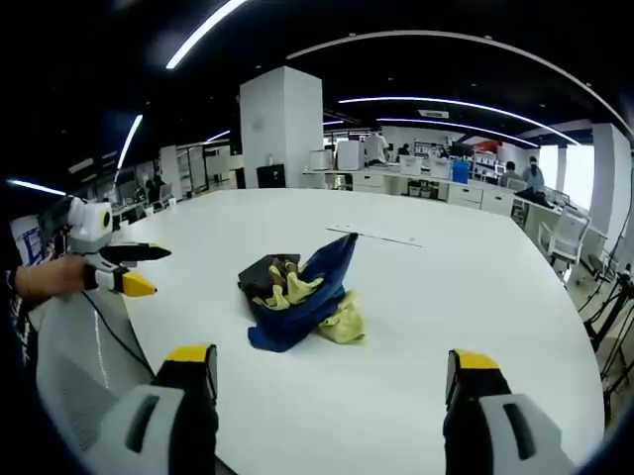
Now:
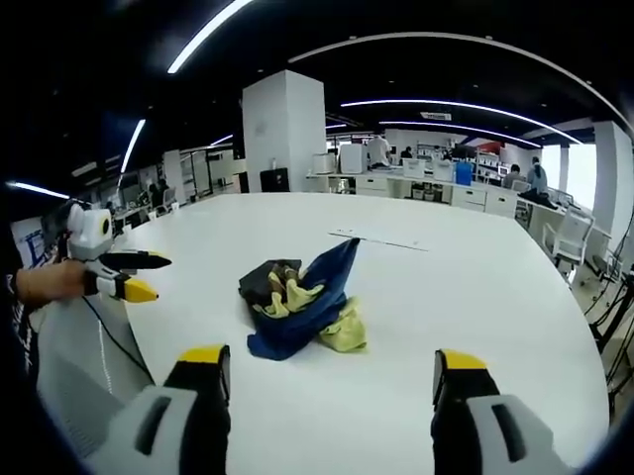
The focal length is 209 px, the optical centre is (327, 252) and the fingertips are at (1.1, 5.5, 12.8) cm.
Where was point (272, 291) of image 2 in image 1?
[273, 284]
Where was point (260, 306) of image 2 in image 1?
[260, 299]
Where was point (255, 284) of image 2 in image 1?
[255, 278]
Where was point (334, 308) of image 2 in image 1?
[333, 300]
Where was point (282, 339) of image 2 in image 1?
[282, 331]
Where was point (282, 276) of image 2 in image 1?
[283, 270]
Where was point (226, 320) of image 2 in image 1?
[225, 313]
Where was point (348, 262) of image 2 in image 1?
[347, 256]
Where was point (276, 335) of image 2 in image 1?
[277, 327]
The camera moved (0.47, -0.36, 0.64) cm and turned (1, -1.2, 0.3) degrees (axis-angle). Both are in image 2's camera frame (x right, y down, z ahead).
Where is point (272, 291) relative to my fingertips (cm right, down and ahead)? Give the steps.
In image 1: (273, 284)
Lens distortion: small
Without the rotation = (273, 284) rotated by (-1, 1.2, -0.3) degrees = (278, 288)
Disparity in x = 278 - 272 = 6 px, too small to triangulate
Depth by eye ≈ 24.7 cm
Right of the camera ≈ -6.7 cm
Down from the camera ≈ 4.7 cm
Offset = (right, down, depth) - fingertips = (-6.7, 4.7, 24.7) - (1.1, 5.5, 12.8) = (-7.8, -0.8, 11.9) cm
Would closing now pinch that exact spot? no
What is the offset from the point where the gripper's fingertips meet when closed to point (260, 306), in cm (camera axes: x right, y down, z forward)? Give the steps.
In image 1: (260, 299)
Lens distortion: small
Without the rotation = (260, 299) rotated by (-1, 1.2, -0.3) degrees = (265, 303)
Disparity in x = 265 - 260 = 5 px, too small to triangulate
Depth by eye ≈ 28.3 cm
Right of the camera ≈ -9.7 cm
Down from the camera ≈ 7.7 cm
Offset = (right, down, depth) - fingertips = (-9.7, 7.7, 28.3) - (1.1, 5.5, 12.8) = (-10.8, 2.2, 15.5) cm
Would closing now pinch that exact spot? no
